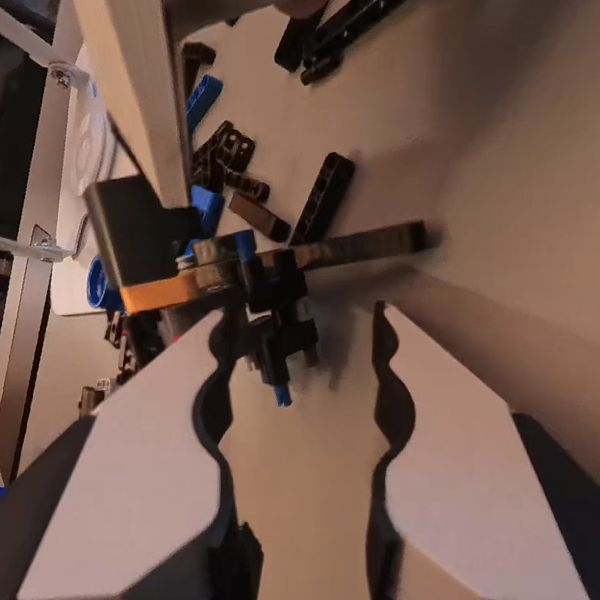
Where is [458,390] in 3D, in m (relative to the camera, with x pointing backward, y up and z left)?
(-0.097, -0.019, -0.032)

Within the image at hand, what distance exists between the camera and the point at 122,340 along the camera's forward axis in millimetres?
291

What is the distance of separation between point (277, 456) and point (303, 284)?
69mm

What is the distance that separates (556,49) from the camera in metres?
0.130

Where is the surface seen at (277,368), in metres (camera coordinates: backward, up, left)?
(-0.155, -0.023, 0.008)

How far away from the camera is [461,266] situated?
138 mm

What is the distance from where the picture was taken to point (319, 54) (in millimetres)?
193

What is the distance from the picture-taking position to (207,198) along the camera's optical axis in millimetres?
235

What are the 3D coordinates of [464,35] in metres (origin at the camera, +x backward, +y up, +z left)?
(-0.152, 0.074, -0.047)

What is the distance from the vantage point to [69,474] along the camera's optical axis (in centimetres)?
7.7

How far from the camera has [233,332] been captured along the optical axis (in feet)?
0.460

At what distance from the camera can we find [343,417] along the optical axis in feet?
0.524

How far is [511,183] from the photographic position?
0.432ft

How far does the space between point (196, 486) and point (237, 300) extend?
73mm
